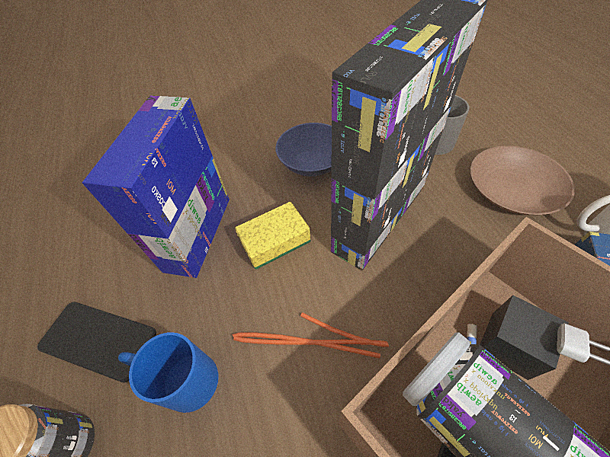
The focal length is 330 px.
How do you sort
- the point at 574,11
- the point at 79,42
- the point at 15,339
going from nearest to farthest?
the point at 15,339, the point at 574,11, the point at 79,42

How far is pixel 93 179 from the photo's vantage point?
341 mm

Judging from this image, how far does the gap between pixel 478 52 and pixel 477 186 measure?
49.5 centimetres

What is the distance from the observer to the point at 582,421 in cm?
35.9

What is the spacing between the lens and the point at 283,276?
488 mm

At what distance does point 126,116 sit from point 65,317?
0.48 metres

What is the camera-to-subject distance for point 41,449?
0.31 meters

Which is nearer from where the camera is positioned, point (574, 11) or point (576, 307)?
point (576, 307)

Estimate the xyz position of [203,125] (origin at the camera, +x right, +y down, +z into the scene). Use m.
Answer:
(-0.220, -0.225, 0.712)

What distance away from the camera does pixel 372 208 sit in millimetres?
364

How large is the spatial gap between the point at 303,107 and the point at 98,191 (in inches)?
19.52

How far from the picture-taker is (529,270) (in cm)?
41.1

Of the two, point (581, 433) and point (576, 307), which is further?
point (576, 307)

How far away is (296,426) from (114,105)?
0.80 m

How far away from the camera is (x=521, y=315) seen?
0.37 metres

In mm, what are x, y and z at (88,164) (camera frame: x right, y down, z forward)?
(-439, -129, 660)

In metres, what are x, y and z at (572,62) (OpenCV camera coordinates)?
(0.624, -0.387, 0.763)

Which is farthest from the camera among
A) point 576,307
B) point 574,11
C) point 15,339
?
point 574,11

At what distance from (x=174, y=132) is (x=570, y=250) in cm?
46.7

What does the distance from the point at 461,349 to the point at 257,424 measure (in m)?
0.25

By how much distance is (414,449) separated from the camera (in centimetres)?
35.4

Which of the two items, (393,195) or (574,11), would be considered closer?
(393,195)

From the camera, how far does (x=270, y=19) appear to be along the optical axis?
1.00 m
